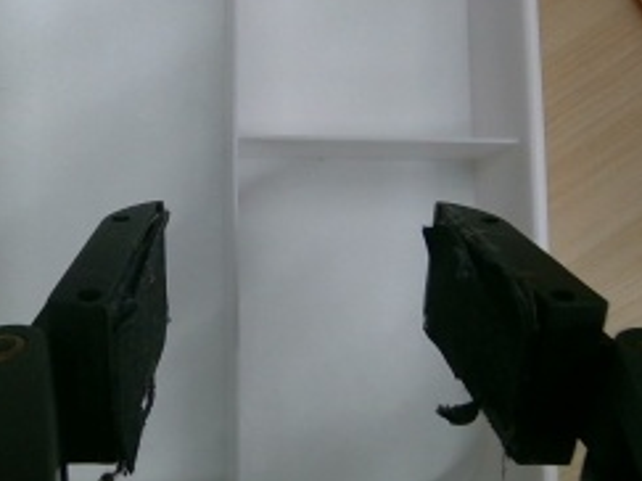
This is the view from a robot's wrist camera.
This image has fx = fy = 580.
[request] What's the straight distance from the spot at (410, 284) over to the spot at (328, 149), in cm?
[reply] 4.7
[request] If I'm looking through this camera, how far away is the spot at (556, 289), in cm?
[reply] 8.3
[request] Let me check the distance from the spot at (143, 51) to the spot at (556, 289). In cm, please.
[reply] 13.0
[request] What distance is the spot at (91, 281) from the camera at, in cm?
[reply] 7.3
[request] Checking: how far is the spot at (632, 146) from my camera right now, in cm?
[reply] 19.1
